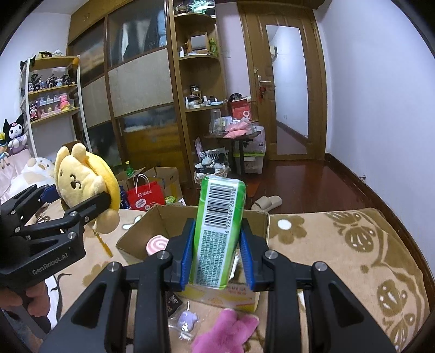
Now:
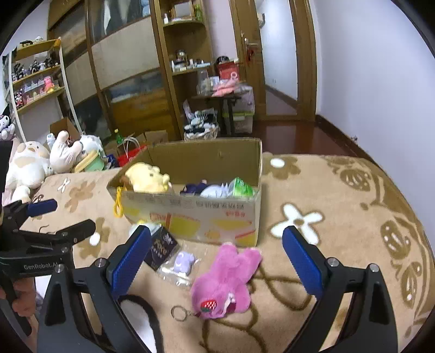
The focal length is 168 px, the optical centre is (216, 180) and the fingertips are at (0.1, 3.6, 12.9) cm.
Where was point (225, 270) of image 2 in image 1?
[224, 335]
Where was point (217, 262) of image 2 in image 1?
[218, 327]
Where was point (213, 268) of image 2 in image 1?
[214, 332]
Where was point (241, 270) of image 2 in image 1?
[238, 335]
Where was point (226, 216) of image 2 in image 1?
[229, 293]
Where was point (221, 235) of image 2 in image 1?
[224, 302]
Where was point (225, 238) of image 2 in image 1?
[227, 305]
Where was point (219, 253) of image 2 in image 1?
[220, 318]
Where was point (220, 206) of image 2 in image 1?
[224, 287]
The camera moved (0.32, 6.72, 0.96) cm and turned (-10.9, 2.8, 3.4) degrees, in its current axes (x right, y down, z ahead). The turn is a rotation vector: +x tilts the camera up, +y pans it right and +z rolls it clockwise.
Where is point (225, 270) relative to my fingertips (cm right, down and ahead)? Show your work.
In image 1: (224, 335)
Lens distortion: too large to triangulate
Estimated depth ~ 18.0 cm
Right of the camera ~ 1.0 cm
Down from the camera ~ 10.8 cm
Offset = (right, down, depth) - fingertips = (1.0, 10.8, 18.0) - (0.1, 3.6, 12.9) = (0.9, 7.2, 5.1) cm
Would closing now pinch that exact spot? no
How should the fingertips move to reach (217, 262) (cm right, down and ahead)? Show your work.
In image 1: (218, 327)
Lens distortion: too large to triangulate
Estimated depth ~ 19.6 cm
Right of the camera ~ 0.1 cm
Down from the camera ~ 10.5 cm
Offset = (right, down, depth) - fingertips = (0.1, 10.5, 19.6) - (0.1, 3.6, 12.9) = (0.0, 6.9, 6.7) cm
Would closing now pinch that exact spot? no
